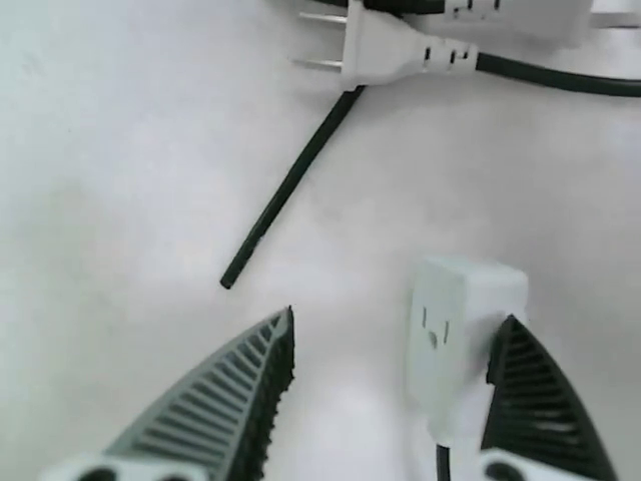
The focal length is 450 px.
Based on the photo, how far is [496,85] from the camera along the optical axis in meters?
0.128

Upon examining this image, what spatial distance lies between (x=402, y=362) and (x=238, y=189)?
7.7cm

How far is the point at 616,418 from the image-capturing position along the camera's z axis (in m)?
0.145

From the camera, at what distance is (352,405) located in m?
0.154

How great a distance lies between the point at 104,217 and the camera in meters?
0.149

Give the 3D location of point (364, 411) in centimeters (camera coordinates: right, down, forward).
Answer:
(1.8, 6.0, 15.4)

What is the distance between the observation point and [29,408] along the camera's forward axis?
0.168 m

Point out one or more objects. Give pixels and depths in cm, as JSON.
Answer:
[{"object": "white outlet socket", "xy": [456, 342], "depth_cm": 11.8}, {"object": "loose two-prong plug", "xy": [386, 49], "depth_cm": 12.3}]

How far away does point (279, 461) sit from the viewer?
161mm

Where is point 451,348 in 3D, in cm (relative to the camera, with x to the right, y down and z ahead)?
(3.7, 3.0, 11.9)

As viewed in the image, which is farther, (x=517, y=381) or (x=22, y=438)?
(x=22, y=438)

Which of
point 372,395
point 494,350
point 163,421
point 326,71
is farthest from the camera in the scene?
point 372,395

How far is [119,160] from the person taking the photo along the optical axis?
144 millimetres

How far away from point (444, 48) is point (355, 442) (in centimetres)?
12.8

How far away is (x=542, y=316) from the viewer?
14.1 centimetres

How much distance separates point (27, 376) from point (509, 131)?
18.2 cm

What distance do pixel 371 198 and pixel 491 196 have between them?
0.115ft

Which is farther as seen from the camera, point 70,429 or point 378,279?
point 70,429
